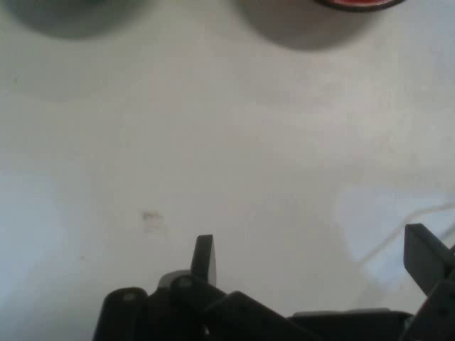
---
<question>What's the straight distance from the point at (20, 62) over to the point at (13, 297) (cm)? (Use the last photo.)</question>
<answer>18.6</answer>
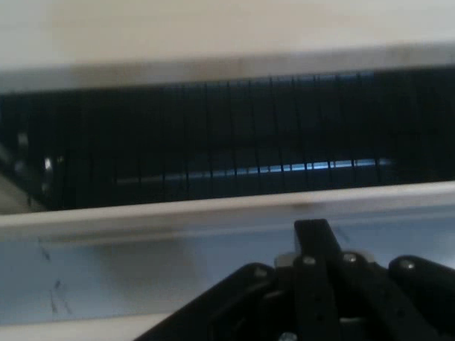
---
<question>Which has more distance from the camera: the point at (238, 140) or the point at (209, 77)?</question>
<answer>point at (238, 140)</answer>
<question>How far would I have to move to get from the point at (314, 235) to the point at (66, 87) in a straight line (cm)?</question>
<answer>12.3</answer>
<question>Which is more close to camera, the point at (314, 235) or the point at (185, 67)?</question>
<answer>point at (314, 235)</answer>
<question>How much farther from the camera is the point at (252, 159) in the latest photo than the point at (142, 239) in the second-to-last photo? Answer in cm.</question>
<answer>10.0</answer>
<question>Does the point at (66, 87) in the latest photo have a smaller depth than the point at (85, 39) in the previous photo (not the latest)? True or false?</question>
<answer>true</answer>
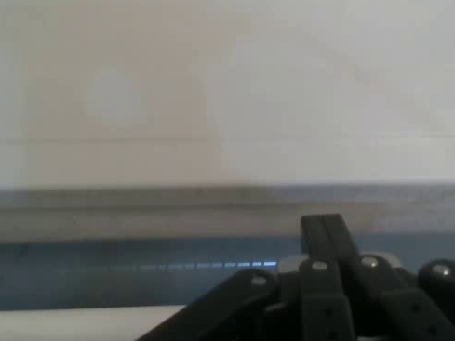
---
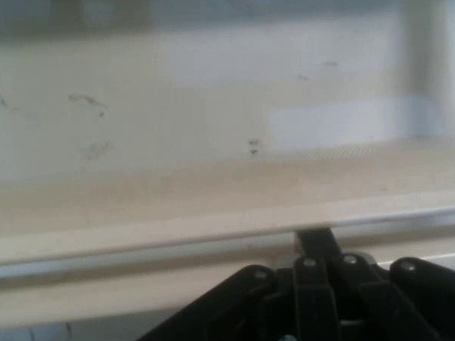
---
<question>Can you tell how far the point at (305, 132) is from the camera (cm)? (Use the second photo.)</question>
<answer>45.1</answer>
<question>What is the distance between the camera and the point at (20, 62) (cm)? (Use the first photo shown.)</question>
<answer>34.6</answer>
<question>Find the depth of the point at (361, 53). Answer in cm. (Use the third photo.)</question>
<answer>23.6</answer>
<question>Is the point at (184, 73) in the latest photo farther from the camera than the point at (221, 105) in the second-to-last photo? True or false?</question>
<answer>true</answer>
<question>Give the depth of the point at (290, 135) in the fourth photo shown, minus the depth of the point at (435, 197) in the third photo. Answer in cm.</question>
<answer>8.8</answer>
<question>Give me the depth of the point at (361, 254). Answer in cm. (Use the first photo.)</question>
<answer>37.0</answer>
